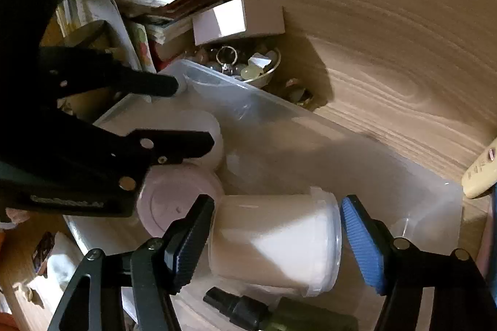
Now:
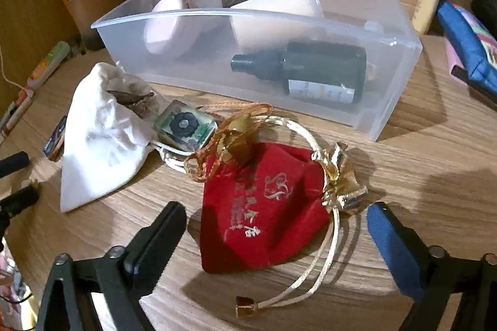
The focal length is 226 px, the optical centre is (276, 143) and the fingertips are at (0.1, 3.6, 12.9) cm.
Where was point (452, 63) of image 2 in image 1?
[481, 262]
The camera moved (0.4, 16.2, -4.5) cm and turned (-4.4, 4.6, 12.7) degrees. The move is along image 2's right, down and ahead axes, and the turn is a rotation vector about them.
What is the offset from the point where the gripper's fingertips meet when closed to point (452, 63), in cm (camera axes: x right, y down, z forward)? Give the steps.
Match in image 1: (481, 262)
Lens distortion: too large to triangulate
Estimated depth: about 18.9 cm
Right of the camera: about 20.5 cm
Down from the camera: about -9.3 cm
From the fingertips = (right, down, depth) - fingertips = (20.5, -9.3, 18.9) - (0.1, 3.6, 12.9) = (20.4, -12.9, 6.0) cm
Between the fingers? no
